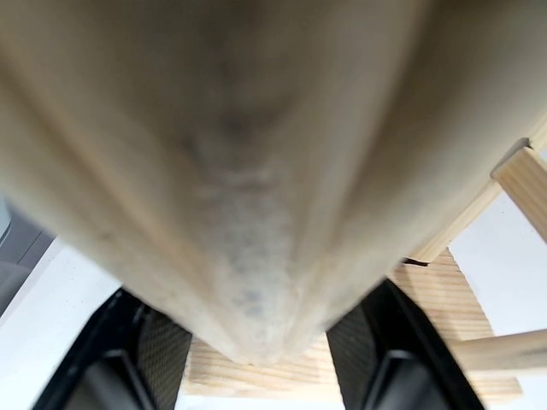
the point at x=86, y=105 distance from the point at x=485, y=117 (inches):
3
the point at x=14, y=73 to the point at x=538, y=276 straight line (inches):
16
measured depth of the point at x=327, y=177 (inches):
2
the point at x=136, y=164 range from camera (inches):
2
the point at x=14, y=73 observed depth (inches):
2
